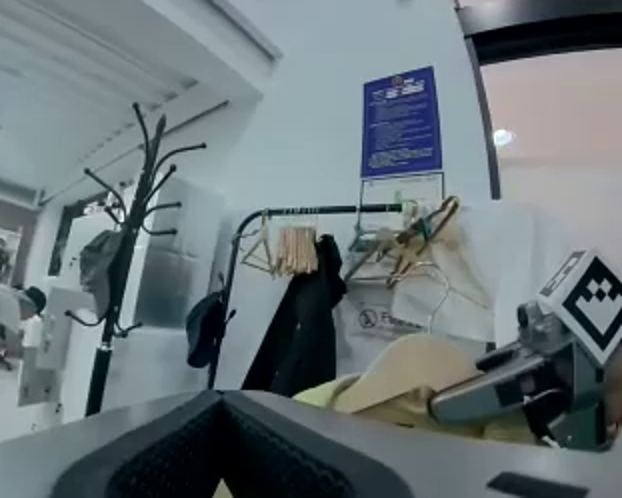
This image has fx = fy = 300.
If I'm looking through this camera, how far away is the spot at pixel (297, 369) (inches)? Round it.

Maybe 30in.

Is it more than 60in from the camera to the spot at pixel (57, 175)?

yes

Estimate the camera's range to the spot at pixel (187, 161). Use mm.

1910mm, roughly.

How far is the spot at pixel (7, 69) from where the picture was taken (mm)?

About 1346mm from the camera.

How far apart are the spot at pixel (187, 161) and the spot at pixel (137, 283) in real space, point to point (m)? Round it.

Straight line: 1.15m.

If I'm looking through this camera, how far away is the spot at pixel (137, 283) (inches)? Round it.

Somewhere near 42in.

